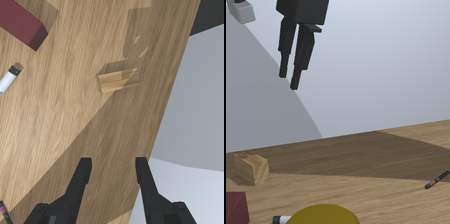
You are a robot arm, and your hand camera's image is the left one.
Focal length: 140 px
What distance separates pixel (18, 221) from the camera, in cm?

32.0 cm

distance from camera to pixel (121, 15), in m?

0.285 m

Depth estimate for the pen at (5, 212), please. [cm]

30.1 cm

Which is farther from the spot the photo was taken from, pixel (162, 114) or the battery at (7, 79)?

pixel (162, 114)

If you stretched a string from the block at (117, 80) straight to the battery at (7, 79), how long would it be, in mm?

185 mm

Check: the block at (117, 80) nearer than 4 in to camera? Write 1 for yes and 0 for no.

0

